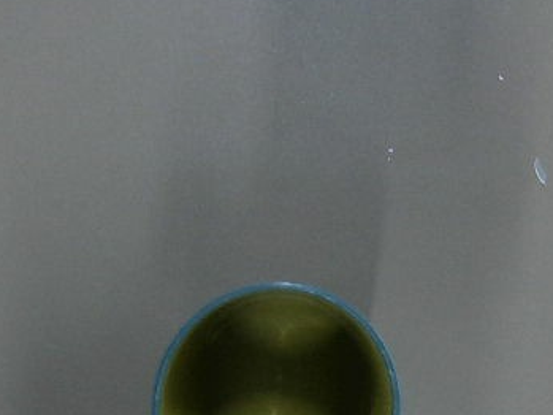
From where this photo was taken, how far away is the spot at pixel (159, 293)?
34.5 cm

The spot at pixel (501, 392) is less than 70 cm from camera, true?
yes

the depth at the spot at pixel (2, 308)?
34.4 cm

So is the spot at pixel (175, 27) further from the camera than 20 cm, would you say?
yes

Along the viewing direction, how far away is the spot at pixel (281, 241)?
34.9 cm

Find the depth of the spot at pixel (34, 214).
34.9 cm

